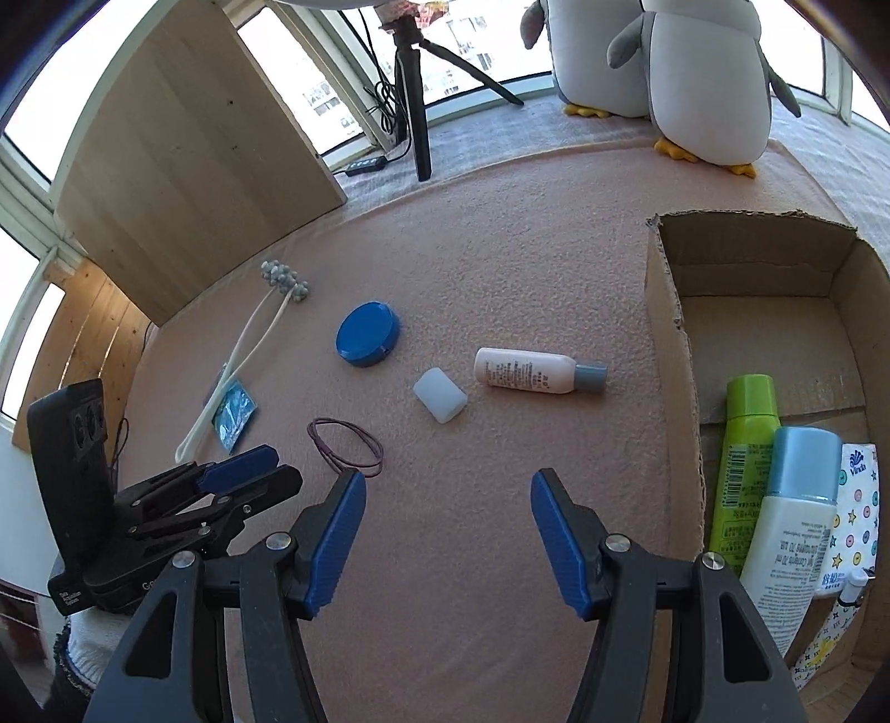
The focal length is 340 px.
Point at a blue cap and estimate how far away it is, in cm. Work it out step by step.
Position in the image: (369, 332)
Edge pixels: (344, 358), (392, 310)
Apparent size = sqrt((392 - 344)^2 + (358 - 310)^2) = 68 px
Physical size ≈ 4.9 cm
Depth = focal length * physical size / apparent size = 340 * 4.9 / 68 = 24.5 cm
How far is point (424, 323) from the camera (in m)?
0.238
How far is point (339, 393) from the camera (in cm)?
24.5
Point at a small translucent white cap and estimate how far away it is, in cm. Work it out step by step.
Position in the image: (440, 395)
Edge pixels: (427, 408), (452, 382)
Apparent size = sqrt((452 - 427)^2 + (408 - 382)^2) = 36 px
Physical size ≈ 2.1 cm
Depth = focal length * physical size / apparent size = 340 * 2.1 / 36 = 19.8 cm
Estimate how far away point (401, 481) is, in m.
0.198
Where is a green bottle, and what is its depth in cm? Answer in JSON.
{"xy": [737, 468], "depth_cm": 10.6}
